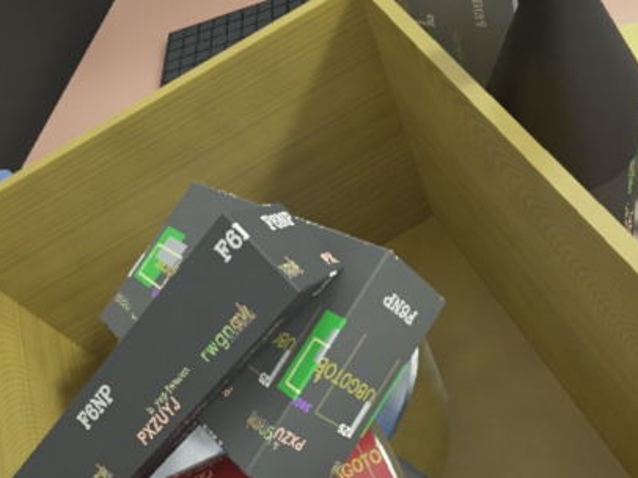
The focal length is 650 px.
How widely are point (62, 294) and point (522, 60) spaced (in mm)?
327

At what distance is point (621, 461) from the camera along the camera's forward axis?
0.375m

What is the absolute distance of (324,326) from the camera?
0.233 metres

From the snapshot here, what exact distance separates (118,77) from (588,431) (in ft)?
2.252

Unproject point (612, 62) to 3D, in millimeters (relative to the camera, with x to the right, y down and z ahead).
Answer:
(130, -78, 290)

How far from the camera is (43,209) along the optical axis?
39.9cm

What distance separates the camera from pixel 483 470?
1.334 ft

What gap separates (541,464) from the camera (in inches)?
15.61

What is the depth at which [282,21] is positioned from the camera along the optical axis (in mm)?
382

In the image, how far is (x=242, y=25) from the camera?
2.573 feet

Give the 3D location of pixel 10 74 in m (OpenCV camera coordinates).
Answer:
(-0.375, -0.198, 0.830)

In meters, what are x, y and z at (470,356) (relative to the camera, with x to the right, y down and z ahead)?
(0.108, 0.084, 0.456)

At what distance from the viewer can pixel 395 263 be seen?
23.5 centimetres

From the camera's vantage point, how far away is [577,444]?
396mm
